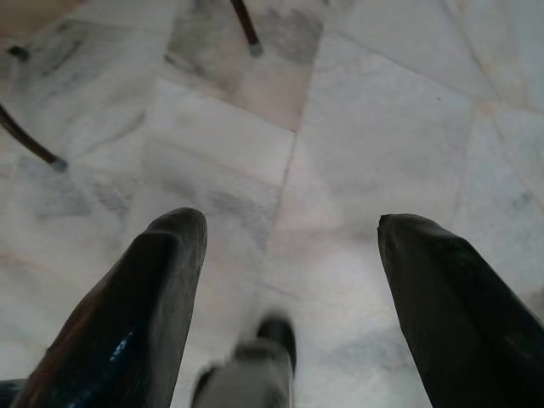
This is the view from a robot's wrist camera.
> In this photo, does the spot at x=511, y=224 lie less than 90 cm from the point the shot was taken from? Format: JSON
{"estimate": true}
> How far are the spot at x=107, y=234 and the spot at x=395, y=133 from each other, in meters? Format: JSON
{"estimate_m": 0.612}
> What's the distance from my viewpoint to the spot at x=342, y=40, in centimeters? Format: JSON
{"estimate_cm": 70.7}
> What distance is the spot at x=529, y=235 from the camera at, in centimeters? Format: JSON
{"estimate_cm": 64.4}
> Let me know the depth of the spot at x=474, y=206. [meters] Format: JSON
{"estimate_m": 0.654}
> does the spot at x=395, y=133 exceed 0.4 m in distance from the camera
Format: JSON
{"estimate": true}
